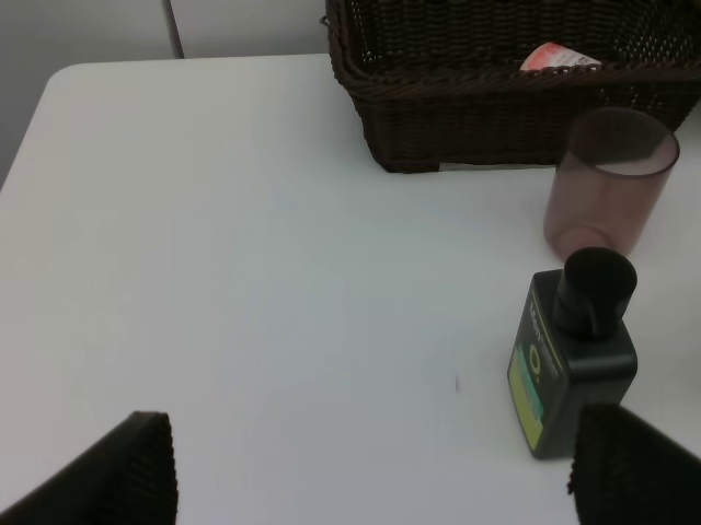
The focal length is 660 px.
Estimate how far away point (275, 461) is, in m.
0.389
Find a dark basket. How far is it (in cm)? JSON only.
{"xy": [471, 98], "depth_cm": 47.4}
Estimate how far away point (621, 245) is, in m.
0.459
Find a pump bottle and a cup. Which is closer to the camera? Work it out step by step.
Pump bottle: pixel (572, 366), depth: about 31.3 cm
Cup: pixel (608, 186), depth: about 41.2 cm
Compare the depths: 31.3 < 41.2
Closer: pump bottle
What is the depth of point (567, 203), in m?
0.447
